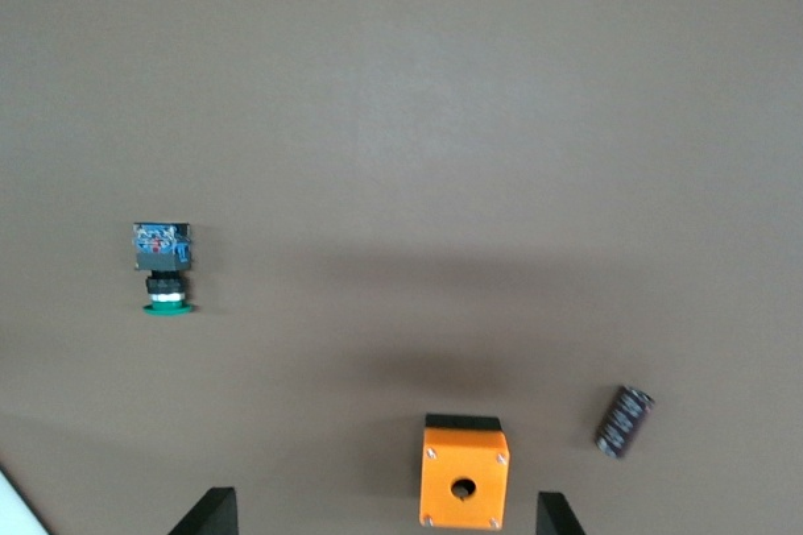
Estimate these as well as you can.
1. find the forward offset of the dark cylinder at [630, 405] from the fingertips along the approach axis
Answer in cm. Answer in JSON.
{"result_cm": 29.1}
2. With respect to the gripper, is the dark cylinder at [630, 405] located on the left or on the right? Answer in JSON.
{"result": "right"}
